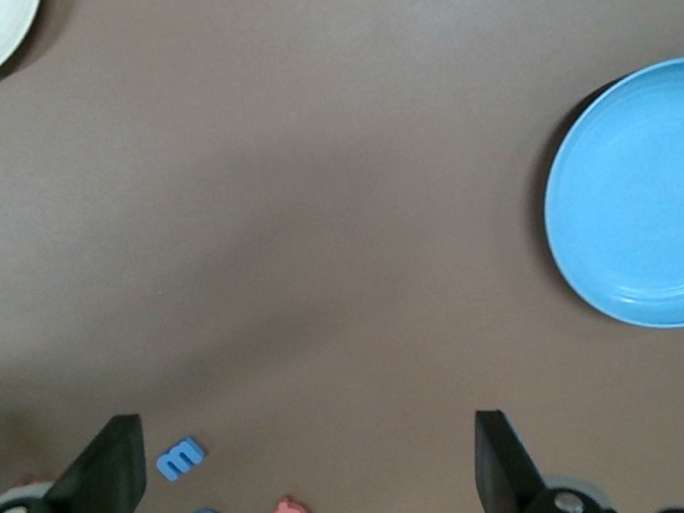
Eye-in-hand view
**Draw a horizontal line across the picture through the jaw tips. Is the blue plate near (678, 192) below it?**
No.

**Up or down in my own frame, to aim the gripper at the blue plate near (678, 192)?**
Shift up.

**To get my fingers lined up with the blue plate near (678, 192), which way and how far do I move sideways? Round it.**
Just about 26cm to the right.

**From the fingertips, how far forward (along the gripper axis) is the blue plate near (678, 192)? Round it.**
The blue plate near (678, 192) is 26cm ahead.

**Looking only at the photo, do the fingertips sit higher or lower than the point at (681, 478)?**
The fingertips are higher in the photo.

